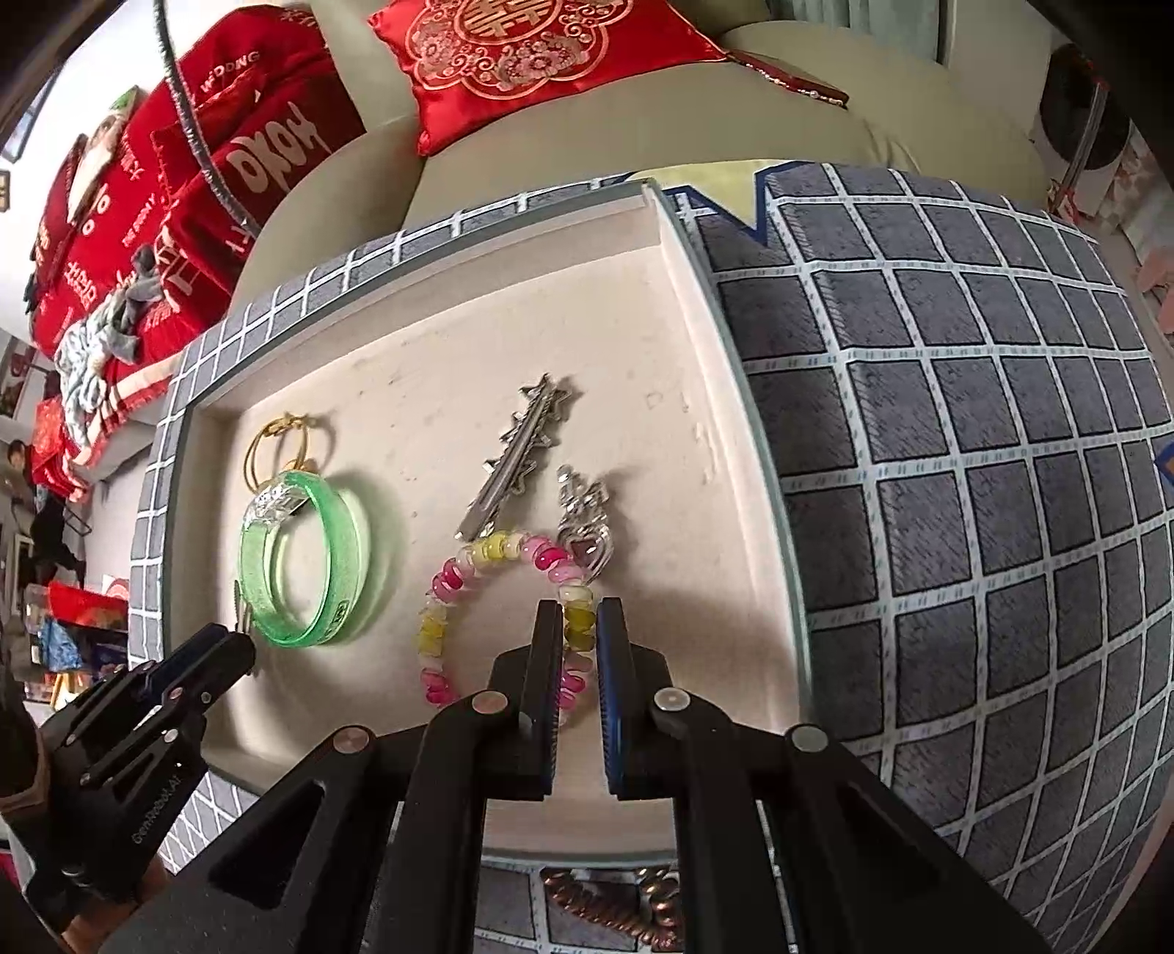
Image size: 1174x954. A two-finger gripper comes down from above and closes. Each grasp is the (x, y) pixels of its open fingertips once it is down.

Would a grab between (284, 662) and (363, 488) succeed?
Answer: Yes

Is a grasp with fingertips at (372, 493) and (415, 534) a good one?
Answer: No

